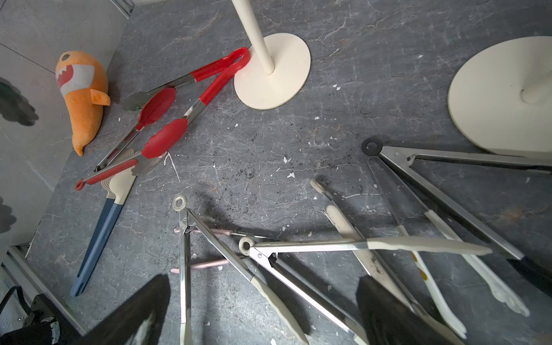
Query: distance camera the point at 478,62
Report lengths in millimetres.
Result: 229 millimetres
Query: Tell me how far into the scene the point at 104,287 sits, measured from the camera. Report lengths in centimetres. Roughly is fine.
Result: 36 centimetres
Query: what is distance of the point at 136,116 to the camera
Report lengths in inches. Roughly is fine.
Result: 17 inches
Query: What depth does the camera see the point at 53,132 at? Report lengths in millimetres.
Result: 533 millimetres
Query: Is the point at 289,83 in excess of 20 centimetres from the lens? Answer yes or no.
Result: yes
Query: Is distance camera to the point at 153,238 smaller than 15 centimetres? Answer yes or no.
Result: no
